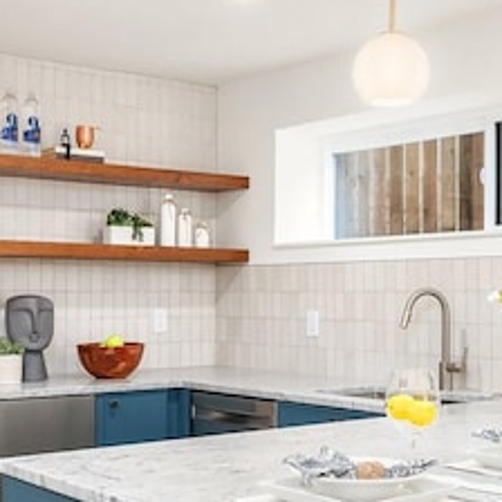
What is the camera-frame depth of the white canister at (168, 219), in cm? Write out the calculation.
Edge pixels: (168, 192), (167, 246)
True size across the view: about 25.6 cm
Apparent size = sqrt((168 - 167)^2 + (246 - 192)^2) = 54 px
Focal length: about 1010 px
Depth = focal length * true size / apparent size = 1010 * 25.6 / 54 = 478.8 cm
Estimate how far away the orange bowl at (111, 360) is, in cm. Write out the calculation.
Edge pixels: (77, 358), (143, 356)
True size across the view: about 28.0 cm
Apparent size = sqrt((143 - 77)^2 + (358 - 356)^2) = 66 px
Depth = focal length * true size / apparent size = 1010 * 28.0 / 66 = 428.5 cm
